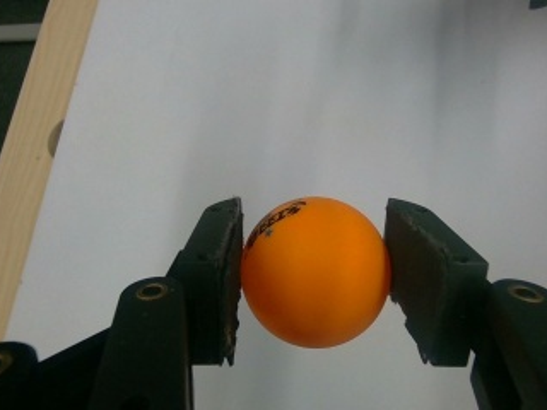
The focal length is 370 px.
In the real scene, the point at (36, 159) and the point at (182, 41) are separated by 7.9 in, point to point.
The actual distance between the point at (272, 135) and the point at (84, 48) is close to 10.4 in.
Straight-line distance, the point at (315, 369) to the point at (103, 101): 12.3 in.
Along the camera's viewing axis, the point at (315, 369) is 10.2 in out.
Seen from the camera, the point at (185, 265) lies at a depth of 2.8 in.
Seen from the camera, the point at (182, 41) lies at a depth of 14.2 in.
